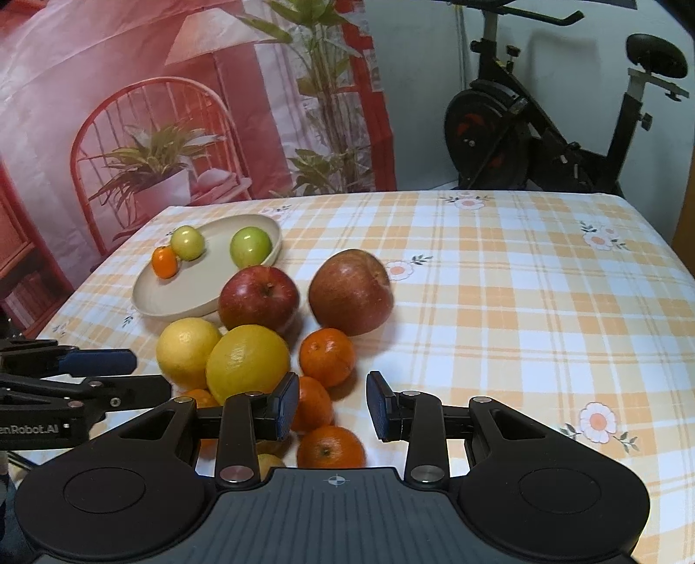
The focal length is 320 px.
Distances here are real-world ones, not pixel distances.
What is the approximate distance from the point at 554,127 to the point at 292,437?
1190mm

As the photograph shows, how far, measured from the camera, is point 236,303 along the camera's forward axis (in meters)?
0.232

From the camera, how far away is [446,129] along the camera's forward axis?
1.262 metres

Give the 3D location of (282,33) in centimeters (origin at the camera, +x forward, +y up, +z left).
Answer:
(61.1, 69.6, 13.0)

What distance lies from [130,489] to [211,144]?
0.802 m

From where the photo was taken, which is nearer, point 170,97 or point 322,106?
point 170,97

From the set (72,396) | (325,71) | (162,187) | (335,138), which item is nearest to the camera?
(72,396)

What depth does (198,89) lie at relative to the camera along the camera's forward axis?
587 millimetres

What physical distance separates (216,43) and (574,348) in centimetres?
86.4

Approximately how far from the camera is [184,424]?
7.3cm

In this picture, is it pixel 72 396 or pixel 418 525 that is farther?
pixel 72 396

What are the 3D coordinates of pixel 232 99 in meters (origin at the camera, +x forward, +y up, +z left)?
(0.648, 0.496, 0.243)

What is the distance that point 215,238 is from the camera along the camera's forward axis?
422 mm

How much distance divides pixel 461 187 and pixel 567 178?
586 millimetres

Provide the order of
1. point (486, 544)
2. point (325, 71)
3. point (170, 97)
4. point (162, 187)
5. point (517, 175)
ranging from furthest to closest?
point (517, 175)
point (325, 71)
point (162, 187)
point (170, 97)
point (486, 544)

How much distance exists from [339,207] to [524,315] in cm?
29.5

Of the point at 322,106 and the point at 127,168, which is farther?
the point at 322,106

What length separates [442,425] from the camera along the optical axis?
76mm

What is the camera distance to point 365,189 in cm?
100.7

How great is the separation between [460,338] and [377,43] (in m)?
1.345

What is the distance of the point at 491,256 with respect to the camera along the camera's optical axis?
289 mm

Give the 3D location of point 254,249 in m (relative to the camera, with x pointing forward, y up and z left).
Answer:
(0.324, 0.055, 0.080)

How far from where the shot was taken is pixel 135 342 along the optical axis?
0.308 metres
